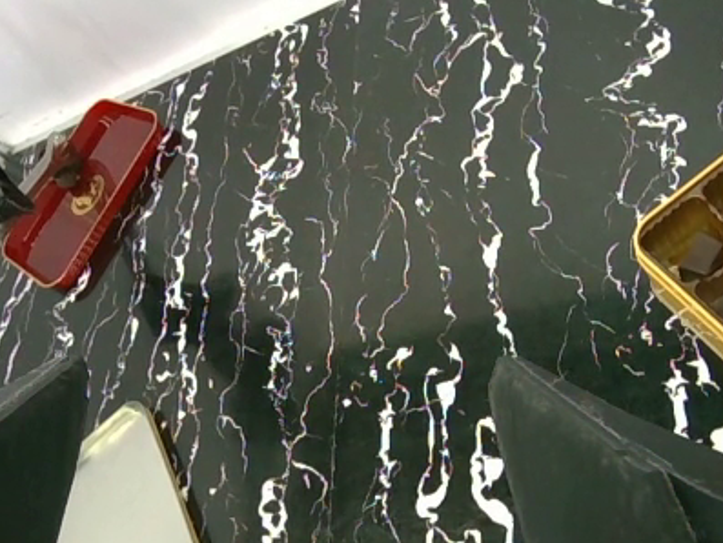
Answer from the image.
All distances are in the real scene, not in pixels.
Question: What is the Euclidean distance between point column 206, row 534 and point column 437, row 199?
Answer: approximately 32.4 centimetres

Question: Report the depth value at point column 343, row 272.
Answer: approximately 59.8 centimetres

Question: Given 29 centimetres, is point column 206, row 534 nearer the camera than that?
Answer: no

